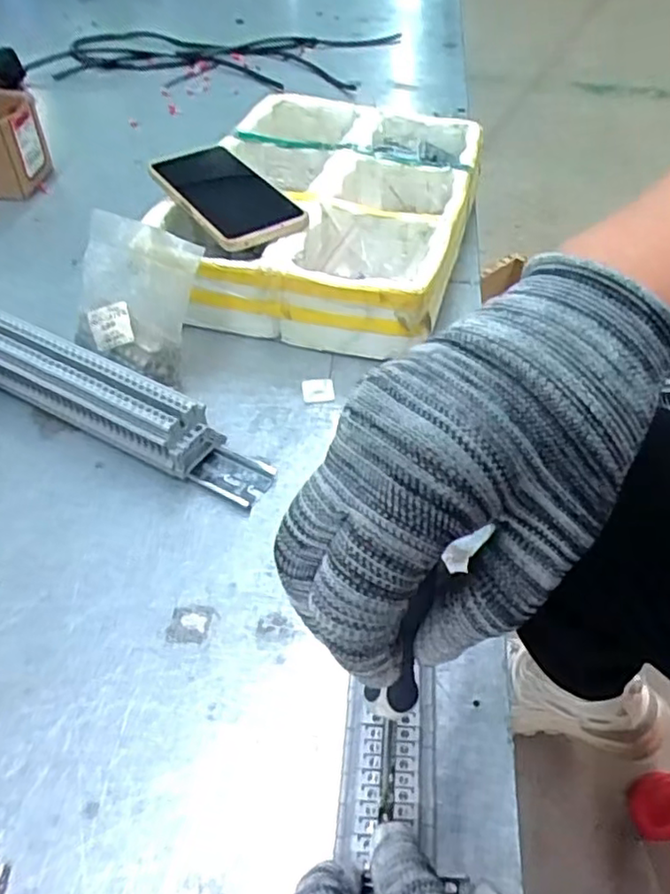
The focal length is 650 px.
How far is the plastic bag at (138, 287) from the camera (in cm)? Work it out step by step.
Endpoints: (147, 224), (120, 363)
Physical span ≈ 11.0 cm
Apparent span = sqrt((147 - 120)^2 + (363 - 224)^2) = 142 px
Depth = focal length * physical span / apparent span = 650 * 11.0 / 142 = 50.4 cm
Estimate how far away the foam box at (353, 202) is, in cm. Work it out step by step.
Endpoints: (220, 140), (477, 191)
Physical span ≈ 26.2 cm
Apparent span = sqrt((477 - 220)^2 + (191 - 140)^2) = 262 px
Depth = focal length * physical span / apparent span = 650 * 26.2 / 262 = 65.0 cm
